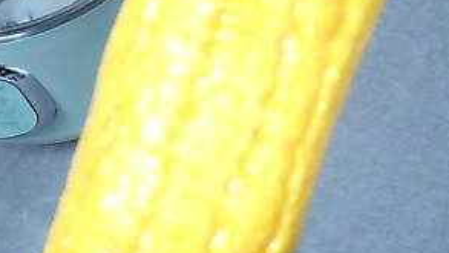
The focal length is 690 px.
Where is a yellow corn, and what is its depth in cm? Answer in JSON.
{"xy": [241, 89], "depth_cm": 9.5}
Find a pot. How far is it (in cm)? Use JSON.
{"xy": [66, 97], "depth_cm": 41.4}
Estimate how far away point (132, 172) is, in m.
0.10
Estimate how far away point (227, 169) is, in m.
0.10
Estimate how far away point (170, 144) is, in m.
0.10
